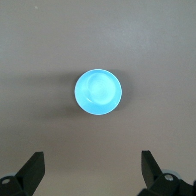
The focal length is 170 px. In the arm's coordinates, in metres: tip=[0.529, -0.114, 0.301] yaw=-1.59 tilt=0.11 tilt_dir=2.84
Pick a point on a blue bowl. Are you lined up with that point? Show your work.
Blue bowl: at (98, 91)
Where the gripper would land: (102, 91)
Offset right in the image ≈ -0.012 m
Offset up in the image ≈ -0.002 m
Image right, in the arm's axes = (cos(yaw), sin(yaw)) = (cos(-1.59), sin(-1.59)) = (-0.019, -1.000)
Image up, in the arm's axes = (-sin(yaw), cos(yaw)) = (1.000, -0.019)
Move = offset right * image right + offset up * image up = -0.012 * (-0.019, -1.000) + (-0.002) * (1.000, -0.019) = (-0.002, 0.012) m
New position = tip + move = (0.529, -0.114) + (-0.002, 0.012) = (0.527, -0.102) m
Distance to move = sqrt((-0.002)^2 + 0.012^2) = 0.012 m
Lined up (within 0.02 m)? 0.012 < 0.02, so yes
